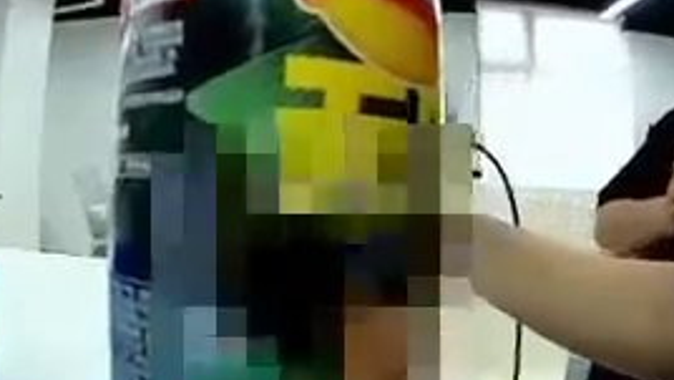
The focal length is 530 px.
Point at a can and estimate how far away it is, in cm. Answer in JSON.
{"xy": [282, 11], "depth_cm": 7.5}
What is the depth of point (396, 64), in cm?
7.8
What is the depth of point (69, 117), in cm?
477.9
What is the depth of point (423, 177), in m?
0.079
